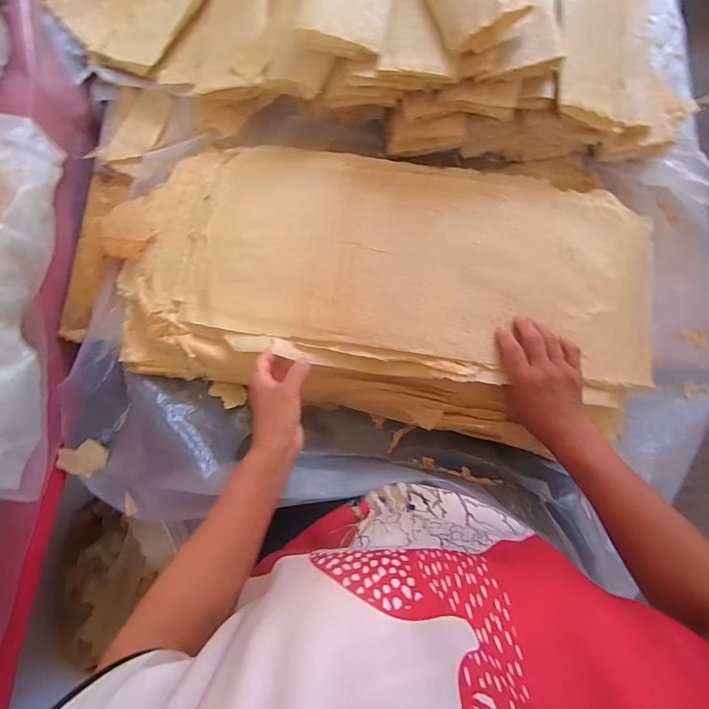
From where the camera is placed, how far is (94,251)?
0.653 meters

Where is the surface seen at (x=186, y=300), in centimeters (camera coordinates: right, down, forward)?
(-23.6, -7.6, 58.5)

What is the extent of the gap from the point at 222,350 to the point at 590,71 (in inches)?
26.05

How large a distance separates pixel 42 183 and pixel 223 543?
479 mm

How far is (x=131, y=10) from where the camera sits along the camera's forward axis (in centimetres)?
72.3

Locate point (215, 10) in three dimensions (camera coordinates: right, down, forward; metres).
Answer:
(-0.234, -0.579, 0.701)

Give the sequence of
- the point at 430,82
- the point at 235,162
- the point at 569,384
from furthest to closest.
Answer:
the point at 235,162 → the point at 430,82 → the point at 569,384

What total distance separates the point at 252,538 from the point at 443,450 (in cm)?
30.0

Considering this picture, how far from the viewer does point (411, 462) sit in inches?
23.66

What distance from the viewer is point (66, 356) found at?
64.1 cm

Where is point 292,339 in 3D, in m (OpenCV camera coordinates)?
(-0.083, -0.020, 0.555)

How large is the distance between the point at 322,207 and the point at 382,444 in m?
0.356

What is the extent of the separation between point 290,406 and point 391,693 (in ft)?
0.996

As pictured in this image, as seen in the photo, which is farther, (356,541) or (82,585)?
(82,585)

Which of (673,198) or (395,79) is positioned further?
(673,198)

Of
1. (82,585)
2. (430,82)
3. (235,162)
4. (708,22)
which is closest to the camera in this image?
(430,82)

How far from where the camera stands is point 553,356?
50.8cm

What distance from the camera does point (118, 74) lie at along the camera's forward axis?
68.1 cm

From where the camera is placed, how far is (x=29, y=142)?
0.526m

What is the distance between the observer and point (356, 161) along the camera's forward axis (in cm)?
60.3

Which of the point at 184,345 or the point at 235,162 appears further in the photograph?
the point at 235,162

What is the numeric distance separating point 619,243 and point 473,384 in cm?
31.6

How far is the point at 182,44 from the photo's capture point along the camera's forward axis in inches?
27.46
